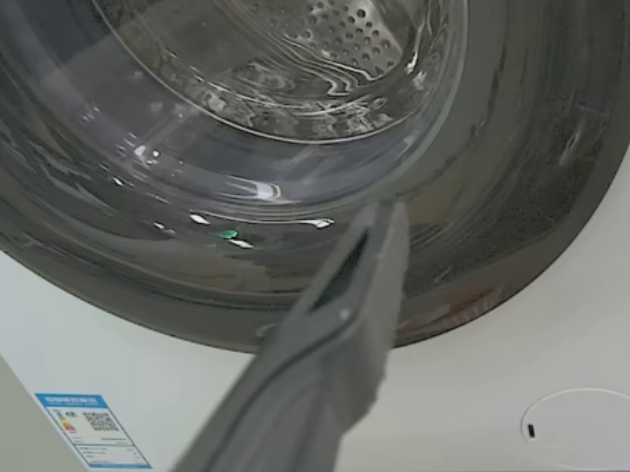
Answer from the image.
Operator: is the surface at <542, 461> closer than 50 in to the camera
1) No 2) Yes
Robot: 2)
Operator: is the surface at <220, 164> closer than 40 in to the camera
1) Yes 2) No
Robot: 1)
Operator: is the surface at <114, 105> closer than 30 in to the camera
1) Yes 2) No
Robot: 1)
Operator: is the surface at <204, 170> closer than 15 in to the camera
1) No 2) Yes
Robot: 1)
